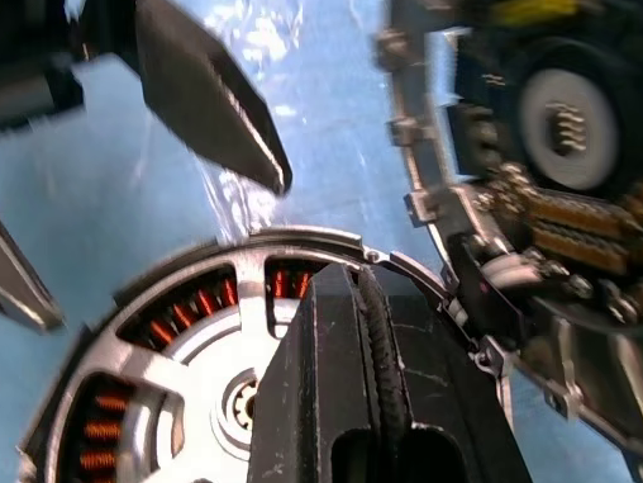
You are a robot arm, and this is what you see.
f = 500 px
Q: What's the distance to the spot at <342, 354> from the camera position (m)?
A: 0.07 meters or so.
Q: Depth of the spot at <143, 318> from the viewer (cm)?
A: Roughly 11 centimeters.
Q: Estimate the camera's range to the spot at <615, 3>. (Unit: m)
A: That's 0.06 meters.
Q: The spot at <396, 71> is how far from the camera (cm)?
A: It's roughly 10 centimeters from the lens.
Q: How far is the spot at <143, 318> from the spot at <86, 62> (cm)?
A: Straight line: 7 centimeters.
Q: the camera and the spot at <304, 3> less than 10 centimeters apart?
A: No
